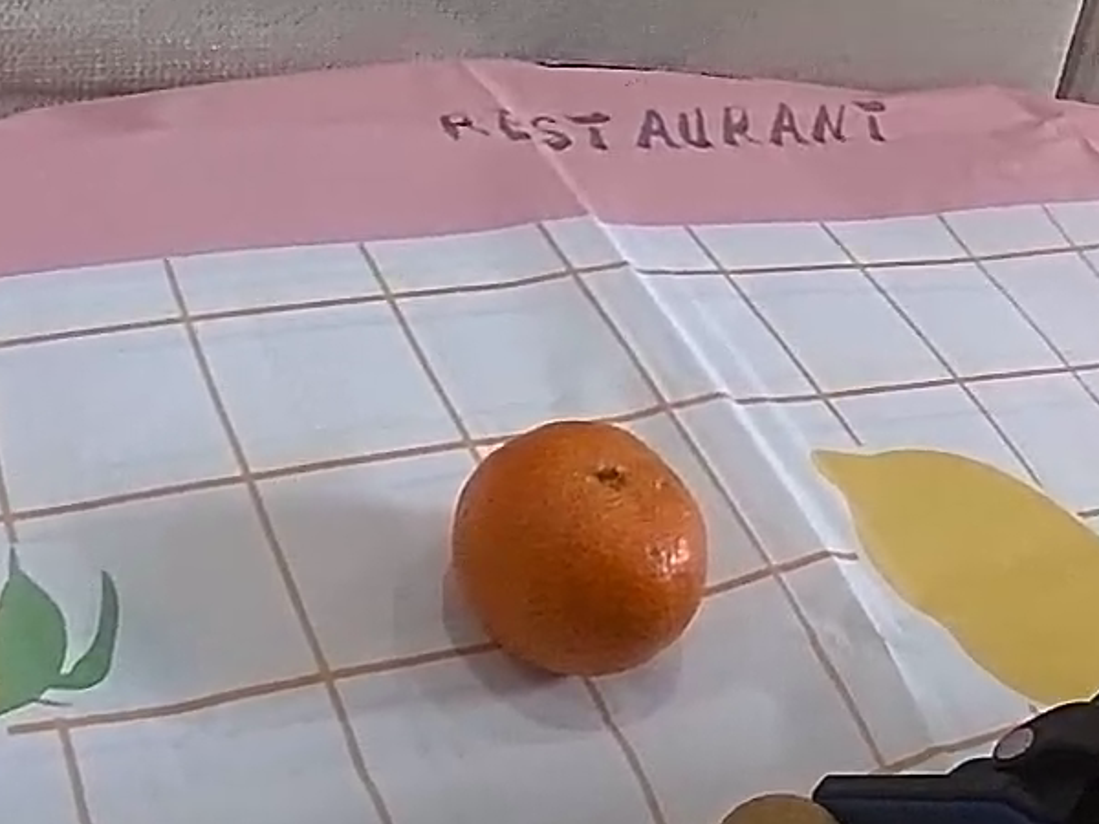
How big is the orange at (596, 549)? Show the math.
Actual span ≈ 4.5 cm
Edges: (453, 549), (706, 549)
Span in the image = 706 - 453 = 253 px
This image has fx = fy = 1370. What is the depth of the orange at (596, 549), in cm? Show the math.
Depth = focal length · actual span / span in the image = 1370 · 4.5 / 253 = 24.4 cm
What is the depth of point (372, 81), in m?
0.381
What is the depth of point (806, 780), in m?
0.247
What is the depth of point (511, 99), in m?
0.389
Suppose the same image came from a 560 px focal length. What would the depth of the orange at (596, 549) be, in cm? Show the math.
Depth = focal length · actual span / span in the image = 560 · 4.5 / 253 = 10.0 cm
